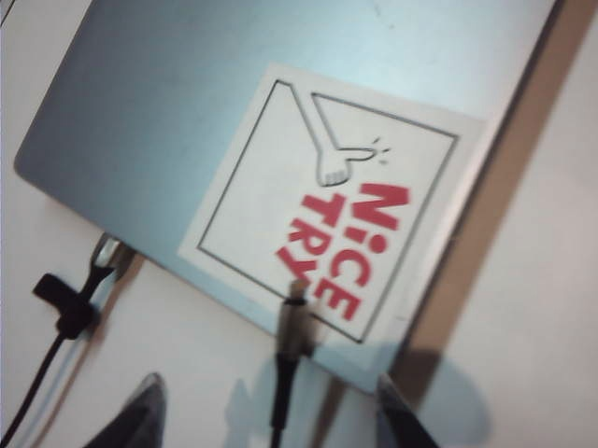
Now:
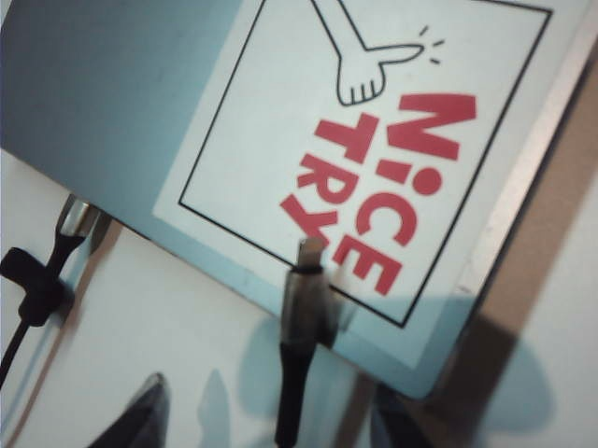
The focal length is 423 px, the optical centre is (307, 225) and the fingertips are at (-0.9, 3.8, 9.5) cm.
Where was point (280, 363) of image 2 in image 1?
[276, 368]
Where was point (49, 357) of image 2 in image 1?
[77, 365]
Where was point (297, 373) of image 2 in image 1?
[287, 375]
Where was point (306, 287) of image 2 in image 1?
[294, 314]
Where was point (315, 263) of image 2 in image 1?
[301, 297]
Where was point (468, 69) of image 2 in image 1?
[405, 170]
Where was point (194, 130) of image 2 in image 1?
[211, 193]
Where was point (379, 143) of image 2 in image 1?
[346, 214]
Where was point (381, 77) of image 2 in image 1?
[347, 169]
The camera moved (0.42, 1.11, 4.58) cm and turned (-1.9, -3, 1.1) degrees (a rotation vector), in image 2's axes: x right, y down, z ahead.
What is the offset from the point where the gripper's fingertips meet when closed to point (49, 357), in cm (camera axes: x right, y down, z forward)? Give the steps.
Same point in image 1: (77, 365)
Lens distortion: small
Without the rotation = (77, 365) rotated by (1.9, 3, -1.1) degrees = (110, 350)
Disparity in x = 110 - 49 = 61 px
Pixels from centre = 110 - 307 = -197 px
Depth = (focal length × move right - pixels from centre × move ahead) / disparity = (423 × 0.42 - (-197) × 4.58) / 61 = (177.66 - (-902.26)) / 61 = 1079.92 / 61 = 17.7 cm
Right of the camera = (x - centre x) × depth / focal length = (49 - 307) × 17.7 / 423 = -10.8 cm
Down from the camera = (y - centre y) × depth / focal length = (357 - 225) × 17.7 / 423 = 5.5 cm
Offset = (right, down, depth) - fingertips = (-10.8, 5.5, 17.7) - (-0.9, 3.8, 9.5) = (-9.9, 1.7, 8.2) cm
Between the fingers? no
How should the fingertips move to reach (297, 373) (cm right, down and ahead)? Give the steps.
Same point in image 1: (287, 375)
Lens distortion: small
Without the rotation = (287, 375) rotated by (1.9, 3, -1.1) degrees = (312, 359)
Disparity in x = 312 - 297 = 15 px
Pixels from centre = 312 - 307 = 5 px
Depth = (focal length × move right - pixels from centre × move ahead) / disparity = (423 × 0.42 - 5 × 4.58) / 15 = (177.66 - 22.9) / 15 = 154.76 / 15 = 10.3 cm
Right of the camera = (x - centre x) × depth / focal length = (297 - 307) × 10.3 / 423 = -0.2 cm
Down from the camera = (y - centre y) × depth / focal length = (373 - 225) × 10.3 / 423 = 3.6 cm
Offset = (right, down, depth) - fingertips = (-0.2, 3.6, 10.3) - (-0.9, 3.8, 9.5) = (0.7, -0.2, 0.8) cm
Between the fingers? maybe
